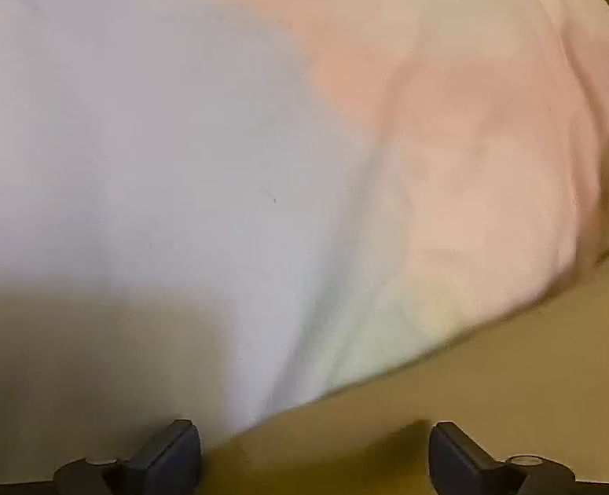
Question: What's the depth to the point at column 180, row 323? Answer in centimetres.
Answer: 16.9 cm

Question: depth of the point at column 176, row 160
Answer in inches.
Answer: 7.4 in

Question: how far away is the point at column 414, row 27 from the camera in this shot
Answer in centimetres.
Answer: 27.8 cm

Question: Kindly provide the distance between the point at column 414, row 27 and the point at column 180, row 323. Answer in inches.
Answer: 7.7 in

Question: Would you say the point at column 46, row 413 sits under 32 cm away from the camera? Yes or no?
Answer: Yes

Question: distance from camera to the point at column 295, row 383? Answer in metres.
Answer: 0.175 m

